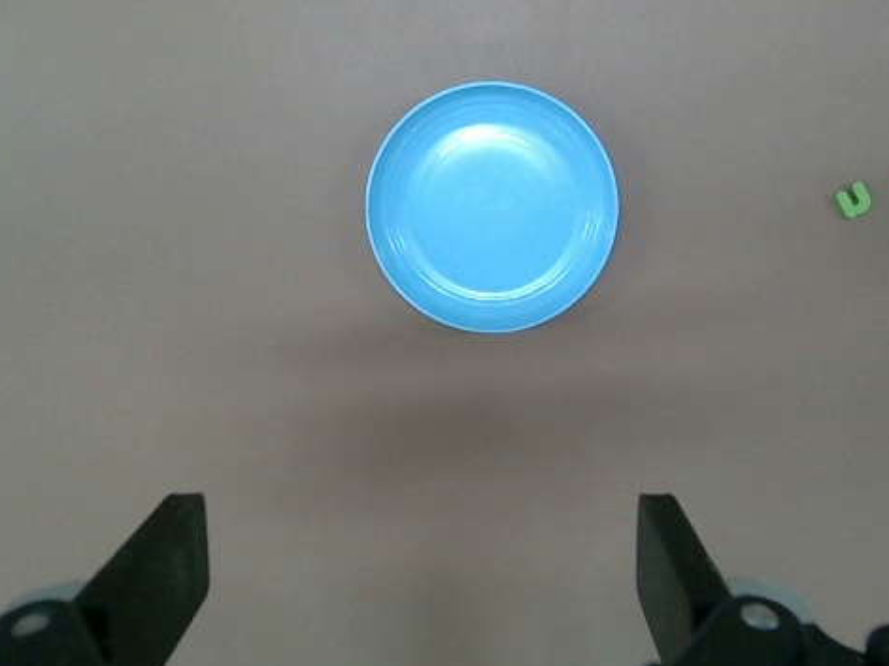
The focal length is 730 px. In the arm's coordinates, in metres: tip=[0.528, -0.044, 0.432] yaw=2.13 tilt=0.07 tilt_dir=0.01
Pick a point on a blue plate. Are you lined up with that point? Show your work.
Blue plate: at (491, 206)
Where the gripper would land: (477, 231)
Offset right in the picture ≈ 0.012 m
Offset up in the picture ≈ 0.019 m
Picture right, in the arm's axes = (cos(yaw), sin(yaw)) = (cos(2.13), sin(2.13)) = (-0.531, 0.848)
Picture up, in the arm's axes = (-sin(yaw), cos(yaw)) = (-0.848, -0.531)
Move = offset right * picture right + offset up * picture up = 0.012 * (-0.531, 0.848) + 0.019 * (-0.848, -0.531) = (-0.022, 0.000) m
New position = tip + move = (0.528, -0.044) + (-0.022, 0.000) = (0.506, -0.044) m
Length of the move = sqrt((-0.022)^2 + 0.000^2) = 0.022 m
Lined up (within 0.02 m)? 0.022 >= 0.02, so no
